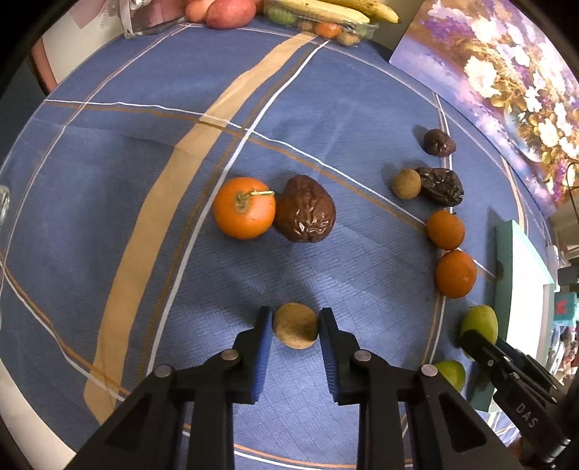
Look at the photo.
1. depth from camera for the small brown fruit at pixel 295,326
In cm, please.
approx. 11.3 cm
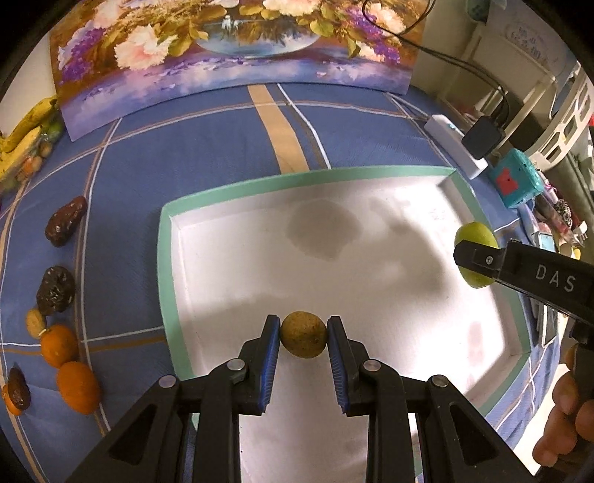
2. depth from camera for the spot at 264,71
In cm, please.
approx. 23.7 cm
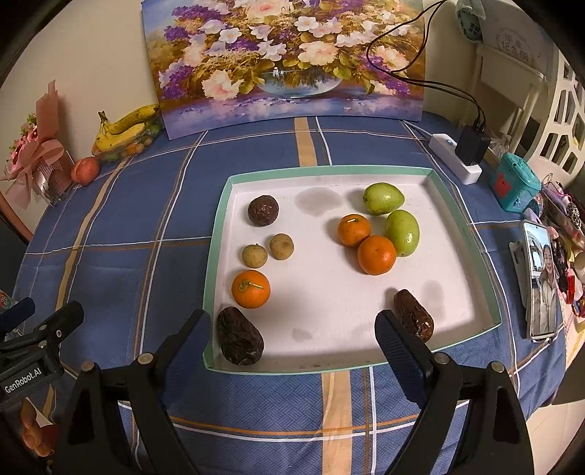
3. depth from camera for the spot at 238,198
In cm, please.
approx. 29.1 cm
